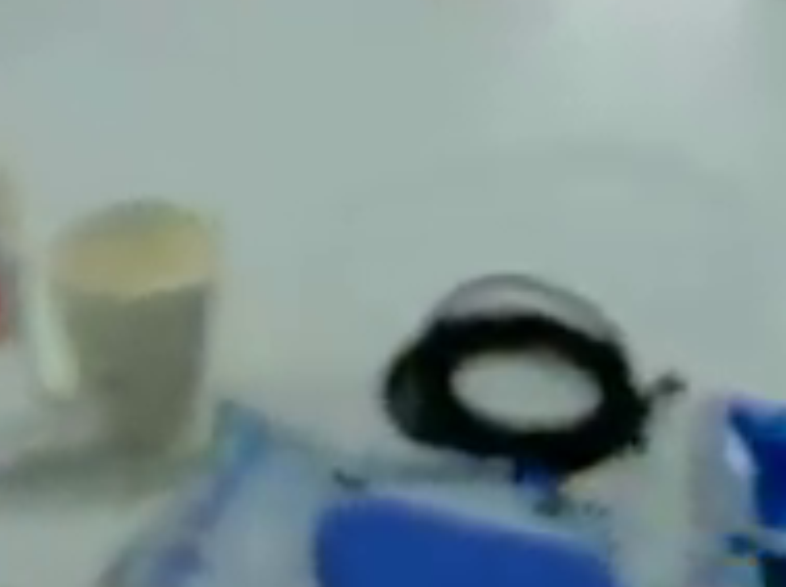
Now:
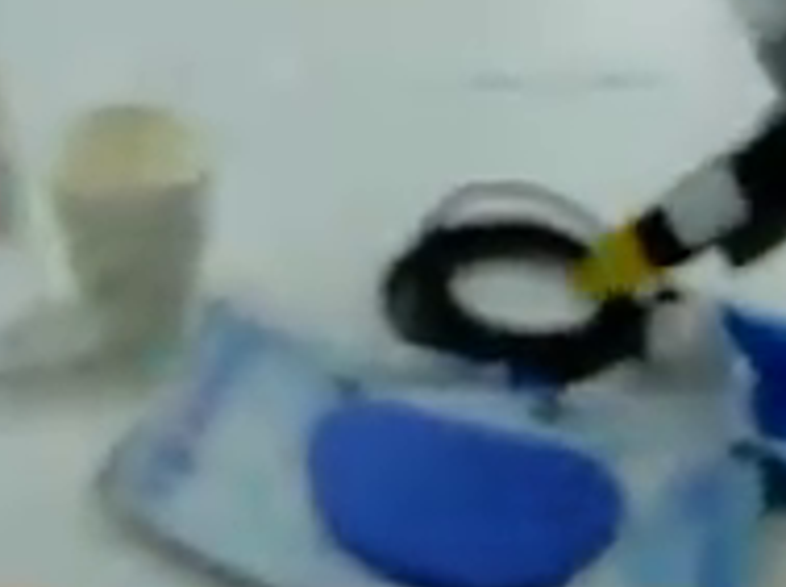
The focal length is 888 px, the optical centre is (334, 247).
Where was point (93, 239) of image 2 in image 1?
[101, 337]
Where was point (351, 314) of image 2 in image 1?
[356, 410]
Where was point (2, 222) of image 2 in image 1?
[10, 325]
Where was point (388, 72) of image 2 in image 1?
[392, 158]
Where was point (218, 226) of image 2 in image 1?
[226, 326]
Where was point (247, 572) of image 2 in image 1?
out of view
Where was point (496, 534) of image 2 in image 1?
out of view
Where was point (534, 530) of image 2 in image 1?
out of view
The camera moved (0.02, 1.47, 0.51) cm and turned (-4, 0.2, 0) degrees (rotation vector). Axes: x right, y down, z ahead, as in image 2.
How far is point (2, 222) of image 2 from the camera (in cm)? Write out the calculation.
Same point in image 1: (10, 325)
Lens distortion: too large to triangulate
Depth ~ 29.2 cm
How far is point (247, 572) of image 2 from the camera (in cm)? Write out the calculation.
Same point in image 1: out of view, so can't triangulate
Depth ~ 24.8 cm
